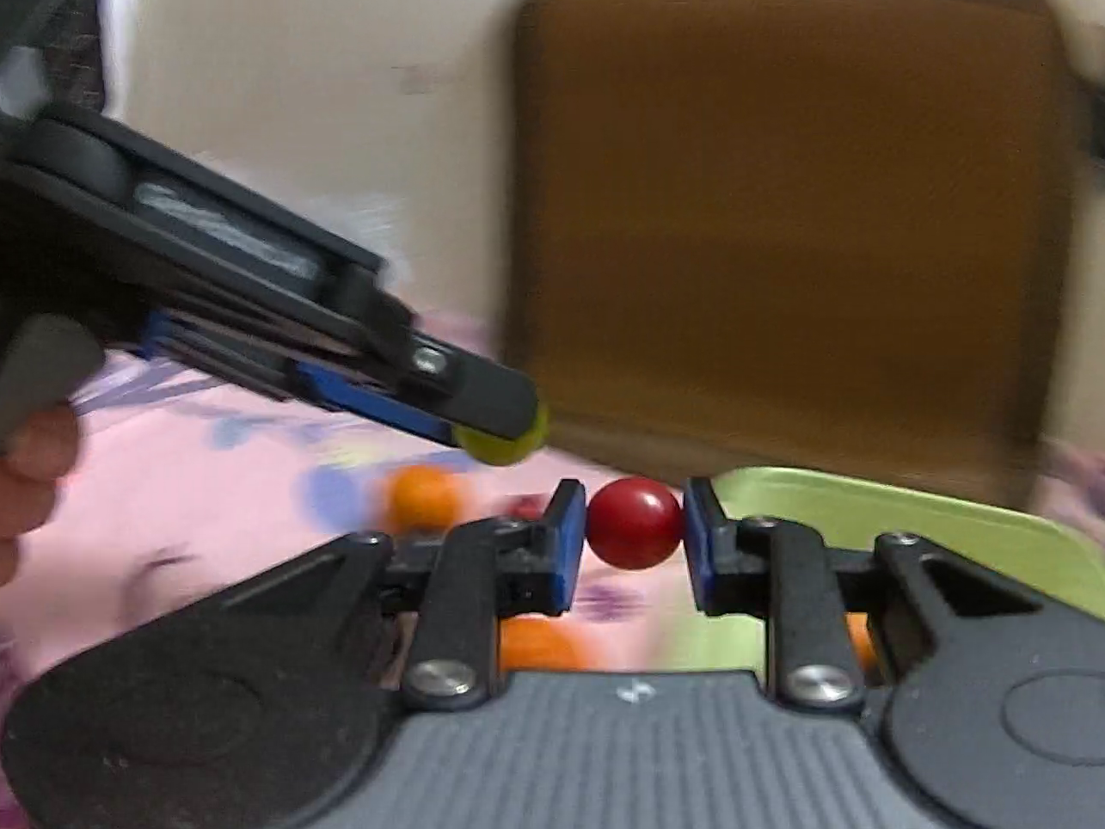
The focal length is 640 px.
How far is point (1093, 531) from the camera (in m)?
0.29
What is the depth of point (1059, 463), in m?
0.33
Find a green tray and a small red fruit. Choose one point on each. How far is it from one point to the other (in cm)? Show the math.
Green tray: at (905, 514), depth ≈ 25.2 cm
Small red fruit: at (635, 523), depth ≈ 13.4 cm
Difference across the image ≈ 12.3 cm
Depth difference = 25.2 - 13.4 = 11.8 cm
Straight-line distance = √(difference across the image² + depth difference²) = √(12.3² + 11.8²) = 17.0 cm
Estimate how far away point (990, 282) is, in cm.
33.2
